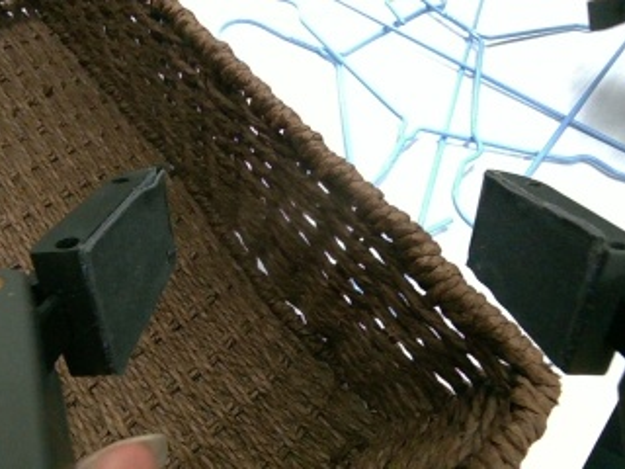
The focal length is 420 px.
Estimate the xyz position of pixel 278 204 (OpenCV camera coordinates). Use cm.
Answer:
(-1.4, -1.2, 17.0)

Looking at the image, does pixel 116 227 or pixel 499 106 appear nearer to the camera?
pixel 116 227

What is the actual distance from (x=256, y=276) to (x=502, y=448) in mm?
147

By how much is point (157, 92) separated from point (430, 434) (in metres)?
0.192

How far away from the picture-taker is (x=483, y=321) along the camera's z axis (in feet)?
0.370

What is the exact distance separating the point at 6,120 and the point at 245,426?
22.6 cm

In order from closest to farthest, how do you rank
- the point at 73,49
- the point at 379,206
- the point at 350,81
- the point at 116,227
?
the point at 116,227, the point at 379,206, the point at 73,49, the point at 350,81

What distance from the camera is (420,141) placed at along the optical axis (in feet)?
1.034

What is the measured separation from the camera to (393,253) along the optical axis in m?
0.128

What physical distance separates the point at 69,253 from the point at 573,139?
0.390m

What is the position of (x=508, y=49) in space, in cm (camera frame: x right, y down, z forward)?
(18.5, -17.4, 40.3)

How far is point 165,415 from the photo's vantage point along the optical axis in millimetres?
186

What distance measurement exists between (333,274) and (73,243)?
4.11 inches

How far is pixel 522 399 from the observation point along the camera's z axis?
4.08 inches

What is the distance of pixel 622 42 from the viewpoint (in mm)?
445

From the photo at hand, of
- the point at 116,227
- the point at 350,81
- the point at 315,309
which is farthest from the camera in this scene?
the point at 350,81

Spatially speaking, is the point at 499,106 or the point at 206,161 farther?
the point at 499,106

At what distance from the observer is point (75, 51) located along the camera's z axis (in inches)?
10.94

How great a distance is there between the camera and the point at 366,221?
0.129 meters

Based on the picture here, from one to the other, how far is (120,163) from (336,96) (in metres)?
0.165

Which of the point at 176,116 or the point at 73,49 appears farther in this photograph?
the point at 73,49

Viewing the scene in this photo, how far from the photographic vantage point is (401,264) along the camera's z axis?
127 mm

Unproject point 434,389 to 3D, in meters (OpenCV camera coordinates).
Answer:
(0.043, 0.055, 0.150)
